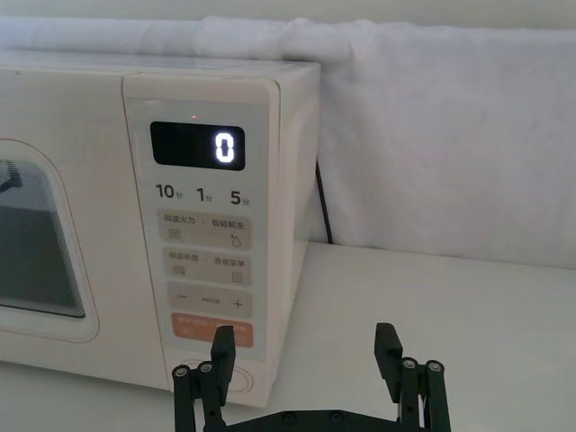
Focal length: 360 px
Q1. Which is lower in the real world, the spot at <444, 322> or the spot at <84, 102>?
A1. The spot at <444, 322>

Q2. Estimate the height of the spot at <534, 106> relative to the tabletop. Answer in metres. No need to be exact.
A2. Roughly 0.21 meters

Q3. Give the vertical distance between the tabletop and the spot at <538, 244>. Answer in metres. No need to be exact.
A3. Roughly 0.04 meters

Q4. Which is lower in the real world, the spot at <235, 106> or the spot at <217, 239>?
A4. The spot at <217, 239>

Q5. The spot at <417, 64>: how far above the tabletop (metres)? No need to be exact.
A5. Roughly 0.25 meters

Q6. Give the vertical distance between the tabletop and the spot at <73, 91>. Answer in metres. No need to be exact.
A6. Roughly 0.24 meters

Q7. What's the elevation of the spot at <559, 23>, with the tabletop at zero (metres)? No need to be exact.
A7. Roughly 0.30 meters

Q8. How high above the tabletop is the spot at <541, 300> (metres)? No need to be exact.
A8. Roughly 0.00 meters

